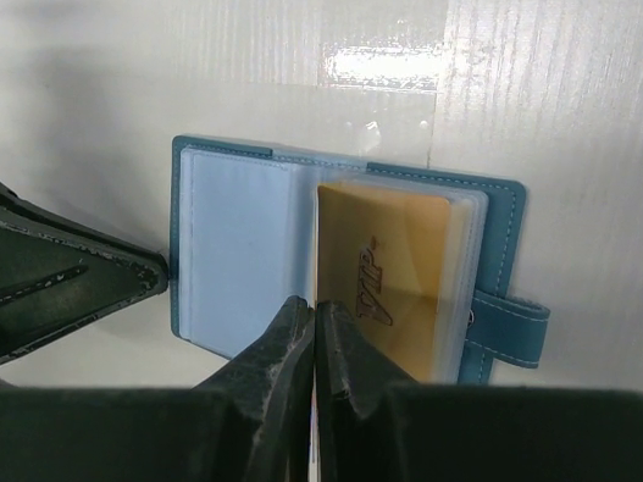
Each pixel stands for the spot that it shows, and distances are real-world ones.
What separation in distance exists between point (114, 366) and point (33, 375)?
0.295 ft

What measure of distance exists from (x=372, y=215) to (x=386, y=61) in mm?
56

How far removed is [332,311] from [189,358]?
153 mm

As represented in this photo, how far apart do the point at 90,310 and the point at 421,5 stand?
0.184m

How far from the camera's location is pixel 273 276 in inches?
8.15

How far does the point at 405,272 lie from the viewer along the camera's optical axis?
0.173 meters

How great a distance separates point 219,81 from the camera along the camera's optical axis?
0.211 m

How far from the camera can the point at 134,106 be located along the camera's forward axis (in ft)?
0.777

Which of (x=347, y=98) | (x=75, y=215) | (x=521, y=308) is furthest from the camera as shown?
(x=75, y=215)

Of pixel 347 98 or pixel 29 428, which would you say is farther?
pixel 347 98

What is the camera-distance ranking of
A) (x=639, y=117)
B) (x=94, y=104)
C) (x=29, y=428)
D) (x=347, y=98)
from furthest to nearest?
(x=94, y=104) → (x=347, y=98) → (x=639, y=117) → (x=29, y=428)

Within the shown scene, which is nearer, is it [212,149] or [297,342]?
[297,342]

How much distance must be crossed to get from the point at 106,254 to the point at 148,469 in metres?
0.202

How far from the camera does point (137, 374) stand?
0.275 m

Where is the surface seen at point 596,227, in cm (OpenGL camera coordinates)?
(8.9, 0.4, -15.4)

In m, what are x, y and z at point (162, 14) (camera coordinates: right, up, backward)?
(-0.072, 0.103, -0.218)

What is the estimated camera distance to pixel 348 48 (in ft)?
0.595

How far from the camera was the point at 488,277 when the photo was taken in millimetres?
171

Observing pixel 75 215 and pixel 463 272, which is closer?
pixel 463 272

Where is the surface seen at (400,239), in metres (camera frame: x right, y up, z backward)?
(0.028, 0.000, -0.171)

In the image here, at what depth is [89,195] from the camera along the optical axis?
0.869 ft

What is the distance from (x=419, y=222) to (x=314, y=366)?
76 millimetres

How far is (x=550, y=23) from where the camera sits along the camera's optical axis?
0.490 feet
